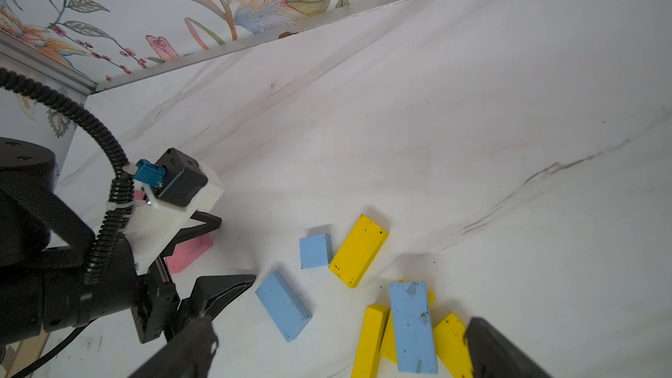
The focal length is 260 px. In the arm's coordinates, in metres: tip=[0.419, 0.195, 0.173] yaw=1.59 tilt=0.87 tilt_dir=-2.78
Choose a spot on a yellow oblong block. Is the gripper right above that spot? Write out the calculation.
Yellow oblong block: pixel (375, 317)
Where the gripper would land: (396, 309)
Offset right in the image ~ -0.018 m
Offset up in the image ~ -0.006 m
Image right, in the arm's axes = (cos(yaw), sin(yaw)) = (cos(1.59), sin(1.59)) = (-0.019, 1.000)
Image up, in the arm's axes = (-sin(yaw), cos(yaw)) = (-1.000, -0.019)
Move = offset right * image right + offset up * image up = -0.018 * (-0.019, 1.000) + (-0.006) * (-1.000, -0.019) = (0.006, -0.018) m
Target = tip + move = (0.419, 0.195) + (0.006, -0.018) = (0.425, 0.177) m
Distance to move = sqrt(0.006**2 + (-0.018)**2) = 0.019 m
Lined up (within 0.02 m)? 0.019 < 0.02, so yes
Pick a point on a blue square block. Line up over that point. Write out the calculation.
Blue square block: pixel (316, 249)
Where the gripper would land: (396, 309)
Offset right in the image ~ -0.081 m
Offset up in the image ~ 0.050 m
Image right, in the arm's axes = (cos(yaw), sin(yaw)) = (cos(1.59), sin(1.59)) = (-0.019, 1.000)
Image up, in the arm's axes = (-sin(yaw), cos(yaw)) = (-1.000, -0.019)
Move = offset right * image right + offset up * image up = -0.081 * (-0.019, 1.000) + 0.050 * (-1.000, -0.019) = (-0.048, -0.082) m
Target = tip + move = (0.419, 0.195) + (-0.048, -0.082) = (0.371, 0.113) m
Distance to move = sqrt((-0.048)**2 + (-0.082)**2) = 0.095 m
Lined up already (within 0.02 m)? 0.095 >= 0.02, so no
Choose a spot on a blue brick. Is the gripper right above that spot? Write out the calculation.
Blue brick: pixel (287, 310)
Where the gripper would land: (396, 309)
Offset right in the image ~ -0.111 m
Offset up in the image ~ -0.006 m
Image right, in the arm's axes = (cos(yaw), sin(yaw)) = (cos(1.59), sin(1.59)) = (-0.019, 1.000)
Image up, in the arm's axes = (-sin(yaw), cos(yaw)) = (-1.000, -0.019)
Move = offset right * image right + offset up * image up = -0.111 * (-0.019, 1.000) + (-0.006) * (-1.000, -0.019) = (0.008, -0.111) m
Target = tip + move = (0.419, 0.195) + (0.008, -0.111) = (0.427, 0.084) m
Distance to move = sqrt(0.008**2 + (-0.111)**2) = 0.111 m
Lined up (within 0.02 m)? 0.111 >= 0.02, so no
